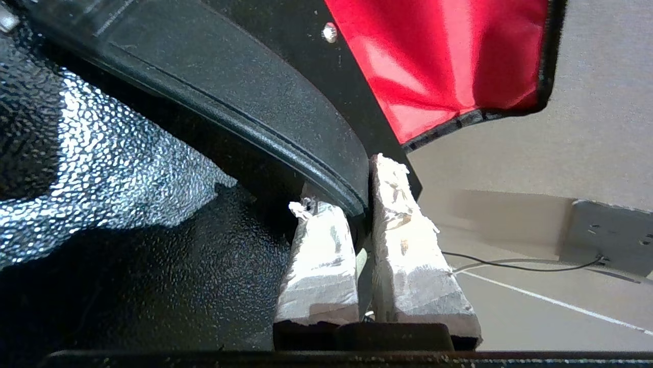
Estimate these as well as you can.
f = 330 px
How much more depth does point (555, 321) have than point (471, 62)?
Answer: 38 centimeters.
the depth at point (506, 295)?
Answer: 68 centimeters.
Which of the two, point (497, 99) or point (556, 22), is further from the camera?
Answer: Point (497, 99).
Calculate the distance from point (471, 62) to point (498, 322).
Answer: 62 centimeters.
Looking at this photo, is point (498, 322) farther from the camera than point (402, 91)?
Answer: Yes.
